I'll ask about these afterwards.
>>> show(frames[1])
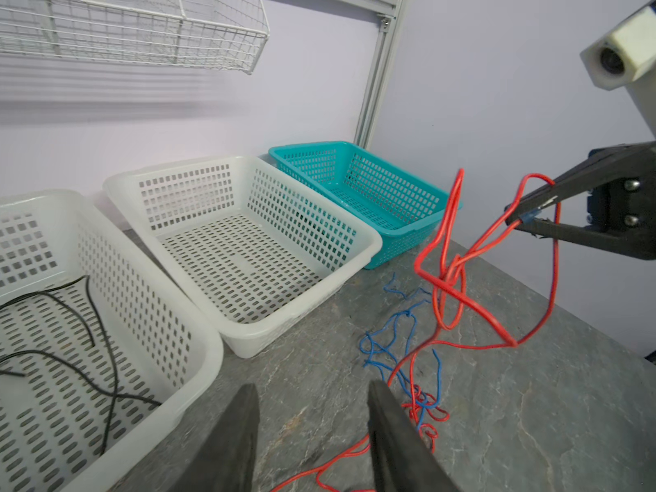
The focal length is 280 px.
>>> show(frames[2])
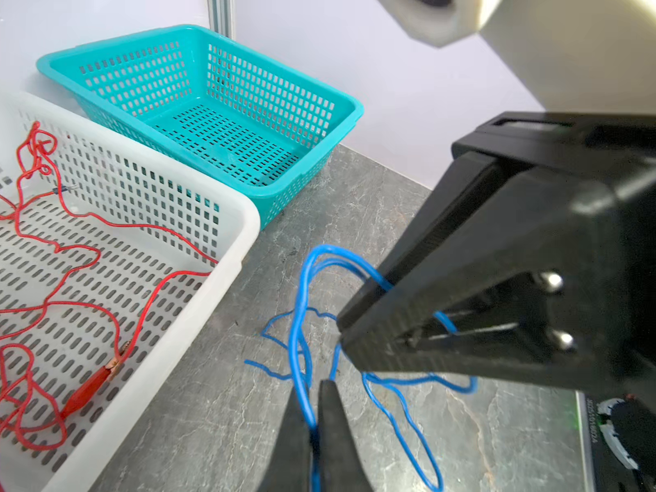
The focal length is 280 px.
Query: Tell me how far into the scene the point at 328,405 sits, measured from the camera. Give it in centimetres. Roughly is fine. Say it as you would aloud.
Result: eight centimetres
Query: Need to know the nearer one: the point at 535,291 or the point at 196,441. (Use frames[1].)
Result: the point at 196,441
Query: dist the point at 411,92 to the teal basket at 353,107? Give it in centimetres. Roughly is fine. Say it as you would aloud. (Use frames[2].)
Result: fourteen centimetres
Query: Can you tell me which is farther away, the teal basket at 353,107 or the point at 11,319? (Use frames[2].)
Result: the teal basket at 353,107
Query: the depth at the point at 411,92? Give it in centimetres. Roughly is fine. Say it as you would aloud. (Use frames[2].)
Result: forty-nine centimetres
